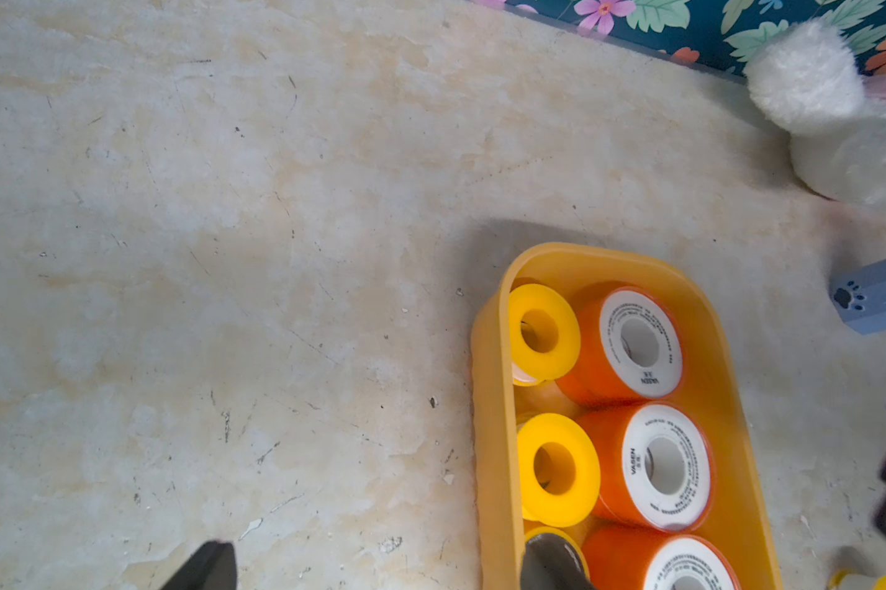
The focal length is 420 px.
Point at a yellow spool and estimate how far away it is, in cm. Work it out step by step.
Pixel: (543, 324)
Endpoints: (540, 284), (548, 379)
Apparent size = √((548 − 540)² + (379 − 284)²) = 95 px
True size ≈ 5.7 cm
Depth = focal length × true size / apparent size = 420 × 5.7 / 95 = 25.2 cm
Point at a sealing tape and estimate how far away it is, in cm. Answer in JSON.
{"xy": [663, 577], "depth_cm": 22.2}
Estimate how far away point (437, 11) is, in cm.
39.1
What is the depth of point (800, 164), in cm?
44.2
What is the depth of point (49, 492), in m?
0.214
